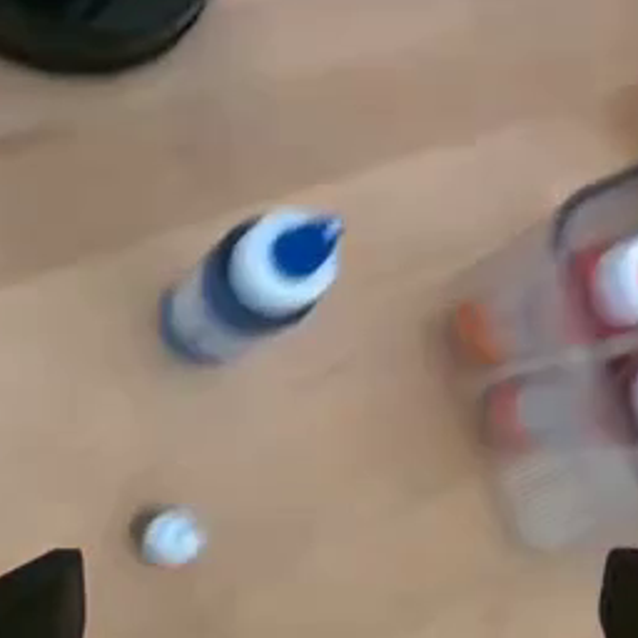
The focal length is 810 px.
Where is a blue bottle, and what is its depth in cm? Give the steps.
Position in the image: (255, 287)
Opposite edges: (217, 245), (293, 324)
Size in pixels = √((293 − 217)² + (324 − 245)²) = 110 px
Actual size ≈ 3.3 cm
Depth = focal length × actual size ÷ size in pixels = 810 × 3.3 ÷ 110 = 24.3 cm
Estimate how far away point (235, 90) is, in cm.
32.6
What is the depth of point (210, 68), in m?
0.323
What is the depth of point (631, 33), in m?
0.399
